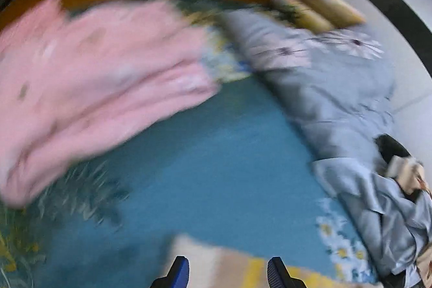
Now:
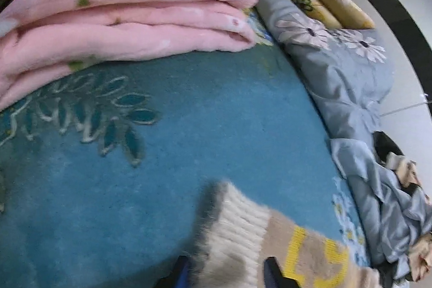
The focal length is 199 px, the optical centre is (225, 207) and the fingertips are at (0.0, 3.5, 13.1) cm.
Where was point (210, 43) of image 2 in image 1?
[167, 110]
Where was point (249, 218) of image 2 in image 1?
[198, 259]
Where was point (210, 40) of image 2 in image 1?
[167, 108]
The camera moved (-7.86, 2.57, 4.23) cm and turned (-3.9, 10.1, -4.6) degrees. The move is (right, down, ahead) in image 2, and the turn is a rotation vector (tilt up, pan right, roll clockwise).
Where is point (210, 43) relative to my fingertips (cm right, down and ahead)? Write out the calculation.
Same point in image 1: (167, 110)
Lens distortion: large, but it mostly cancels out here
With the camera's turn undone = (167, 110) rotated by (3.9, -10.1, 4.6) degrees = (133, 79)
Parallax in x = 133 − 210 = -77 px
Pixels from centre = 133 − 225 = -92 px
Depth = (focal length × move right − pixels from centre × move ahead) / parallax = (199 × (-7.86) − (-92) × 4.23) / (-77) = (-1564.14 − (-389.16)) / (-77) = -1174.98 / (-77) = 15.3 cm
Right of the camera ≈ -1.6 cm
Down from the camera ≈ -17.0 cm
Offset = (right, down, depth) − fingertips = (-1.6, -17.0, 15.3) − (0.0, 3.5, 13.1) = (-1.6, -20.5, 2.2) cm
Between the fingers? no
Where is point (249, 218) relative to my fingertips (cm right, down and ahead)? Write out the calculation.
Same point in image 1: (198, 259)
Lens distortion: small
With the camera's turn undone = (198, 259) rotated by (3.9, -10.1, 4.6) degrees = (158, 243)
Parallax in x = 158 − 249 = -91 px
Pixels from centre = 158 − 225 = -67 px
Depth = (focal length × move right − pixels from centre × move ahead) / parallax = (199 × (-7.86) − (-67) × 4.23) / (-91) = (-1564.14 − (-283.41)) / (-91) = -1280.73 / (-91) = 14.1 cm
Right of the camera = (x − centre x) × depth / focal length = (249 − 225) × 14.1 / 199 = 1.7 cm
Down from the camera = (y − centre y) × depth / focal length = (218 − 207) × 14.1 / 199 = 0.8 cm
Offset = (right, down, depth) − fingertips = (1.7, 0.8, 14.1) − (0.0, 3.5, 13.1) = (1.7, -2.7, 1.0) cm
Between the fingers? no
